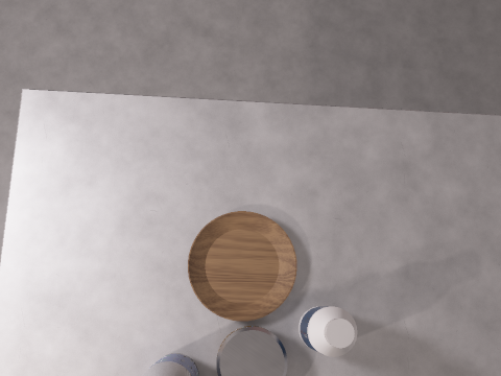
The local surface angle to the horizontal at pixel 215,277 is 0 degrees.
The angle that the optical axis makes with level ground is 78 degrees.
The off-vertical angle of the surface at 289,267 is 58 degrees.
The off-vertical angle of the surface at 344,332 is 90 degrees.
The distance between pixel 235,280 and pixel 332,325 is 17 cm.
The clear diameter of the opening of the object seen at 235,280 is 13 cm.
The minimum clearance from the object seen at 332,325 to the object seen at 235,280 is 3 cm.
